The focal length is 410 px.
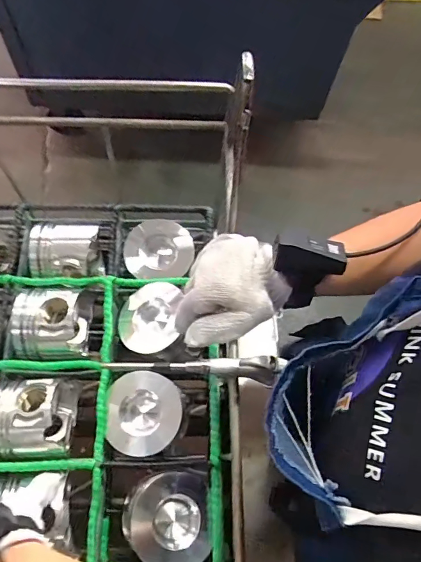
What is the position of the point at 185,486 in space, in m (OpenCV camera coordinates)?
(-0.033, 0.265, 0.519)

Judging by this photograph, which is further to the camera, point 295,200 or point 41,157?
point 295,200

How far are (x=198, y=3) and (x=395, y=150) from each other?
44.71 inches

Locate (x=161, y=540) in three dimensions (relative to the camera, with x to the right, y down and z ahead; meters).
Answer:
(-0.060, 0.320, 0.491)

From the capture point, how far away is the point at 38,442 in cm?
53.2

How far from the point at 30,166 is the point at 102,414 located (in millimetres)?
1313

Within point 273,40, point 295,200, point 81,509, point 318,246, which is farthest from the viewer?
point 295,200

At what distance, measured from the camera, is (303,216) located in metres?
1.975

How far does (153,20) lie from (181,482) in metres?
1.212

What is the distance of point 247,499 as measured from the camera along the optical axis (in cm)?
57.2

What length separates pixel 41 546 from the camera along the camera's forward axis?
0.365 metres

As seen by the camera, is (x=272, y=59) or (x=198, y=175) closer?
(x=272, y=59)

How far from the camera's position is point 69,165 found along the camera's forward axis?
1.609 m

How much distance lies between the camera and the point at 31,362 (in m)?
0.569

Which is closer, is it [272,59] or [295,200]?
[272,59]

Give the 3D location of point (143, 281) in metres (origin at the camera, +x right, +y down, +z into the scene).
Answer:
(-0.103, 0.001, 0.630)

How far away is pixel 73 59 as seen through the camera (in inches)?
53.59

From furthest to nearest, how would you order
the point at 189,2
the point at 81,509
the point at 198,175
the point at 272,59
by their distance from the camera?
the point at 198,175, the point at 272,59, the point at 189,2, the point at 81,509

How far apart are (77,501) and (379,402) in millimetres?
517

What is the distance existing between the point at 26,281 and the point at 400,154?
5.834ft

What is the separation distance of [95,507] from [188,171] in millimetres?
1374

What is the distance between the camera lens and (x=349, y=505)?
240 mm

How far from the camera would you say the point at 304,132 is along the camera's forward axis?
1817 mm
